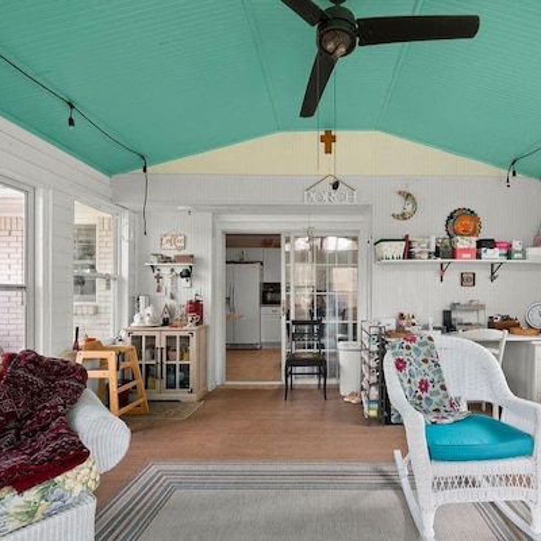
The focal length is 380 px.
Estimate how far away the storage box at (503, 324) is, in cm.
412.9
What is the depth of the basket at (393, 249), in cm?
409.2
